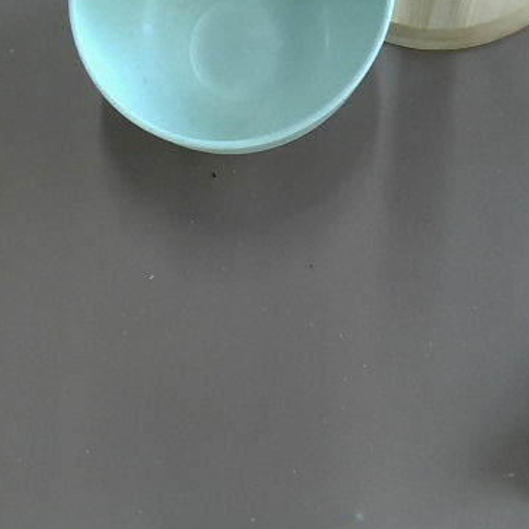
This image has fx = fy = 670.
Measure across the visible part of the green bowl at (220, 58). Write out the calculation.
Physical size ≈ 12.1 cm
Opposite edges: (82, 60), (372, 60)
Size in pixels = 372 - 82 = 290 px
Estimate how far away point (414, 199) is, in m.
0.32
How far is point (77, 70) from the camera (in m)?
0.34
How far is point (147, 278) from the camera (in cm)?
33.3
